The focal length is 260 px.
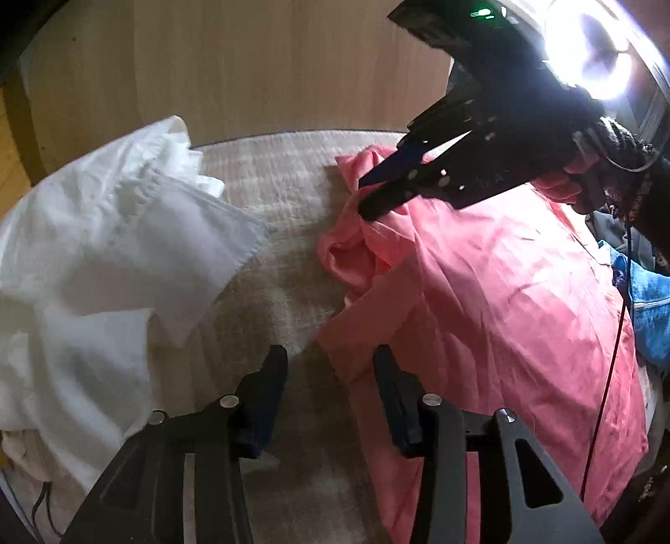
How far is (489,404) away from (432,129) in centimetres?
18.9

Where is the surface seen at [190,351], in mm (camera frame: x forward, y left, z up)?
(125, 79, -38)

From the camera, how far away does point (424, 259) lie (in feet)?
0.549

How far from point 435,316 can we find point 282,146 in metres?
0.212

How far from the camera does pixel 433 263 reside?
169mm

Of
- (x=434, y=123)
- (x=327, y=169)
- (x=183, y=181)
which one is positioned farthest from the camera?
(x=327, y=169)

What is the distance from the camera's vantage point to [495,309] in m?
0.156

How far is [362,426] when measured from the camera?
117 mm

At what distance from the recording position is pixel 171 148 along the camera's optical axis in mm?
121

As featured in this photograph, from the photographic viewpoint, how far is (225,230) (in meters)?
0.125

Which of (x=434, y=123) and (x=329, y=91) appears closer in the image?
(x=434, y=123)

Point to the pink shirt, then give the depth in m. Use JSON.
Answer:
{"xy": [502, 301], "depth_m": 0.163}

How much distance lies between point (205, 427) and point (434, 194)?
0.153 m

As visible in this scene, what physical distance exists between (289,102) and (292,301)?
22.0 cm

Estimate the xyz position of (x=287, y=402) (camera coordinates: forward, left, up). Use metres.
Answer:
(0.121, 0.023, -0.061)

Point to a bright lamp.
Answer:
(595, 55)

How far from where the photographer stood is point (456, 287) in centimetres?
16.1

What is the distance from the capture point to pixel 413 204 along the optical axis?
0.198 meters
